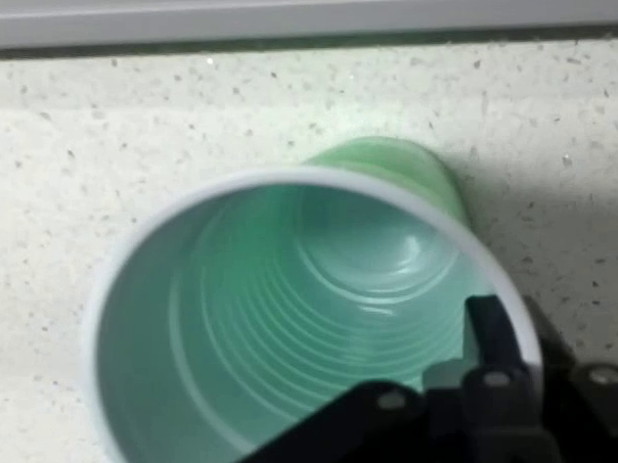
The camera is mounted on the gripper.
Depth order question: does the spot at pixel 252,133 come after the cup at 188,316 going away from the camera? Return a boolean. True
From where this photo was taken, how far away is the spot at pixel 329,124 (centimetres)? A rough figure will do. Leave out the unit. 24
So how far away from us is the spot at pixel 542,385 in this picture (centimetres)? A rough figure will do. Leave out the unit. 13
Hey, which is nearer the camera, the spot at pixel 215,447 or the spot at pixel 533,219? spot at pixel 215,447
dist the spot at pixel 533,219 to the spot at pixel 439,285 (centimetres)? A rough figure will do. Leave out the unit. 4
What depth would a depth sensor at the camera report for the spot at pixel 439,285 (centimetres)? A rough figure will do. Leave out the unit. 23
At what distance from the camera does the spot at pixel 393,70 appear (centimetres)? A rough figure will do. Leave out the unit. 23
